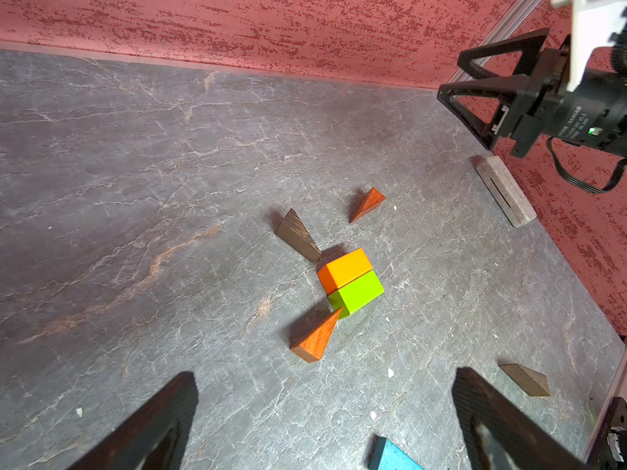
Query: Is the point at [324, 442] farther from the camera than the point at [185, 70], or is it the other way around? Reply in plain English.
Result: The point at [185, 70] is more distant.
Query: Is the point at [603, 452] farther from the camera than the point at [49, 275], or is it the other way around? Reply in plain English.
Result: The point at [603, 452] is more distant.
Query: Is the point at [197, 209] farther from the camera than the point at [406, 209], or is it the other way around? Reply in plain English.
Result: The point at [406, 209] is more distant.
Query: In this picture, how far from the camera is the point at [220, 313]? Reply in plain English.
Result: That's 272 millimetres.
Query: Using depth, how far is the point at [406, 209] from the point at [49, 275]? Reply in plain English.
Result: Estimated: 451 millimetres.
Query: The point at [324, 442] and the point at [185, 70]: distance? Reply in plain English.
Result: It comes to 475 millimetres.
